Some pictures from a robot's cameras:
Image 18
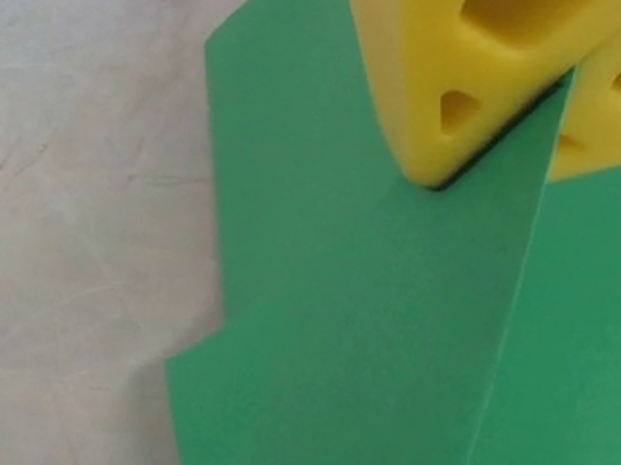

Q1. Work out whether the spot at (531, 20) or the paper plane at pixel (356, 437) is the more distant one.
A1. The paper plane at pixel (356, 437)

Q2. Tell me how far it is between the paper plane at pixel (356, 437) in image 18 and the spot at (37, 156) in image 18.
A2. 115 millimetres

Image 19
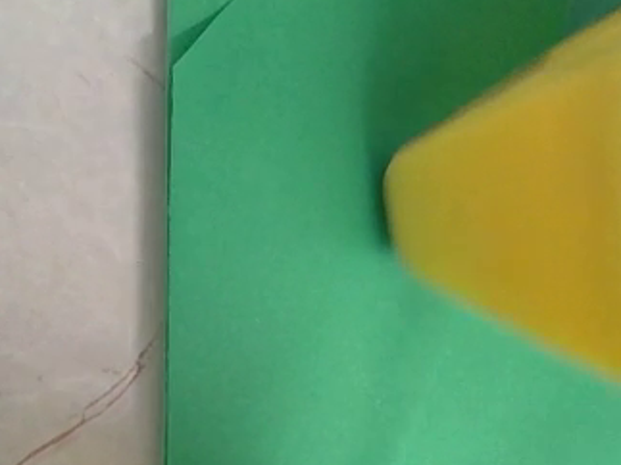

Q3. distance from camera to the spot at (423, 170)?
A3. 87 millimetres

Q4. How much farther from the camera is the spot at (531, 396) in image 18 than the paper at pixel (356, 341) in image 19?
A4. 47 millimetres

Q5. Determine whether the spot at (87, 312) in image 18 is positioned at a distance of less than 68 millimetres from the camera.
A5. No

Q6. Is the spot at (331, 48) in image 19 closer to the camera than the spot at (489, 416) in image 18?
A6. Yes

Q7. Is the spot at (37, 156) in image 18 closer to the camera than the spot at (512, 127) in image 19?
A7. No

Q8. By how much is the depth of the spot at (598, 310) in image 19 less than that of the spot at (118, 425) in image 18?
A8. 68 millimetres

